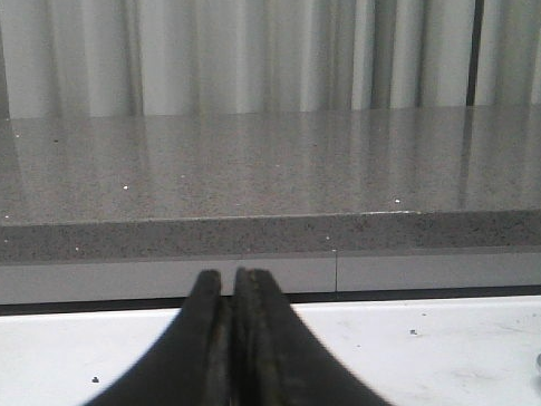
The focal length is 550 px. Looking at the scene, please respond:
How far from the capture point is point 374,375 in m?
0.452

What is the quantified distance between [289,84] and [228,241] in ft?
2.200

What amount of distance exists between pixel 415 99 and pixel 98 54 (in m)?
0.662

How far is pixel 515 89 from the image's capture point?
1180mm

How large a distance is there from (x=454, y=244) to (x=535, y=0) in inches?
31.08

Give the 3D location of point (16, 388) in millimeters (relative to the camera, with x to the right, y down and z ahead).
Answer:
(-202, 147, 432)

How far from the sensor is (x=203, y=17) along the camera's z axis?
1088 millimetres

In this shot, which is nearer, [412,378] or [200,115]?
[412,378]

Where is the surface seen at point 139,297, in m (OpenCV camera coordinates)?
(-0.133, 0.096, 0.556)

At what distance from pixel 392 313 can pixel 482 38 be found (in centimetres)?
79.5

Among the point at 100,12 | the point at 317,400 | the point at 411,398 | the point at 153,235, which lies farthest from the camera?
the point at 100,12

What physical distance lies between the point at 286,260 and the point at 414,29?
0.745m

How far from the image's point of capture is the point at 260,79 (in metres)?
1.124

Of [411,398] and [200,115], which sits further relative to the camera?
[200,115]

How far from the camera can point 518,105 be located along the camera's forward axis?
3.801 feet

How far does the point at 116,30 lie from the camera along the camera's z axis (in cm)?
106.7

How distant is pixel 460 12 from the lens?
110.1cm

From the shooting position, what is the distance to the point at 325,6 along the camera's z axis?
3.544 ft

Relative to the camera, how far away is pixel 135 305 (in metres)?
0.556

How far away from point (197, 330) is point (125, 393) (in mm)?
22

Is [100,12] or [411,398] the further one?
[100,12]

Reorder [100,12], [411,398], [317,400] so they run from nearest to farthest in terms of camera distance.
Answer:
[317,400], [411,398], [100,12]

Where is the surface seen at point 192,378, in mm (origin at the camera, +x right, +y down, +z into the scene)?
(-11, 24, 76)
